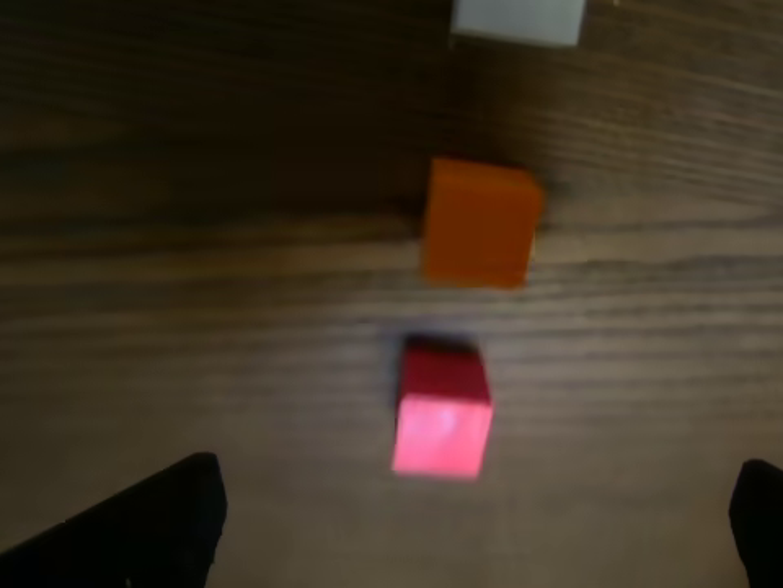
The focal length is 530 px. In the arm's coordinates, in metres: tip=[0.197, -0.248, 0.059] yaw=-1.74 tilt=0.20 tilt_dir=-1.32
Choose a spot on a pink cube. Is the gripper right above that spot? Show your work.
Pink cube: pixel (442, 428)
Going straight down, the gripper lands at: (445, 325)
Gap right in the image ≈ -0.003 m
Gap up in the image ≈ -0.019 m
Image right, in the arm's axes = (cos(yaw), sin(yaw)) = (cos(-1.74), sin(-1.74)) = (-0.168, -0.986)
Image up, in the arm's axes = (-sin(yaw), cos(yaw)) = (0.986, -0.168)
Move = gap right × image right + gap up × image up = -0.003 × (-0.168, -0.986) + (-0.019) × (0.986, -0.168) = (-0.018, 0.006) m
Goal = tip + move = (0.197, -0.248) + (-0.018, 0.006) = (0.179, -0.242) m
Length of the move = √((-0.018)² + 0.006²) = 0.019 m
Lined up (within 0.02 m)? 0.019 < 0.02, so yes
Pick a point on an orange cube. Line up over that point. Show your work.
Orange cube: pixel (482, 221)
Going straight down, the gripper lands at: (445, 325)
Gap right in the image ≈ 0.009 m
Gap up in the image ≈ 0.039 m
Image right, in the arm's axes = (cos(yaw), sin(yaw)) = (cos(-1.74), sin(-1.74)) = (-0.168, -0.986)
Image up, in the arm's axes = (-sin(yaw), cos(yaw)) = (0.986, -0.168)
Move = gap right × image right + gap up × image up = 0.009 × (-0.168, -0.986) + 0.039 × (0.986, -0.168) = (0.037, -0.015) m
Goal = tip + move = (0.197, -0.248) + (0.037, -0.015) = (0.234, -0.263) m
Length of the move = √(0.037² + (-0.015)²) = 0.040 m
Lined up already (within 0.02 m)? 0.040 ≥ 0.02, so no
